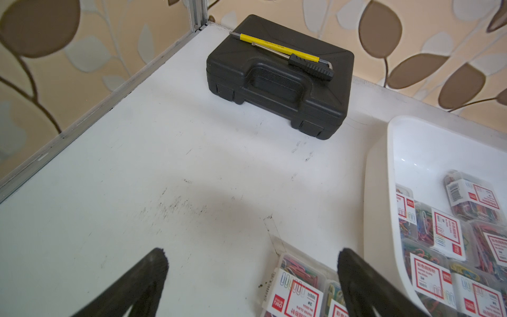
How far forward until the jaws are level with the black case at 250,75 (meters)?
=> about 0.251 meters
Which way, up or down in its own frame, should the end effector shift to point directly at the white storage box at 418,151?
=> down
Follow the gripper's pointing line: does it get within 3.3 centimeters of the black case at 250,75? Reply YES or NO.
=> NO
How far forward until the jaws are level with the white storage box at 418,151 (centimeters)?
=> about 19.5 centimeters
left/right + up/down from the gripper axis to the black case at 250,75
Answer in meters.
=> left by 0.003 meters, up by 0.070 meters
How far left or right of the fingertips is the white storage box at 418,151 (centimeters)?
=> right by 26.6 centimeters
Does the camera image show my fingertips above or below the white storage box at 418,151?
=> below
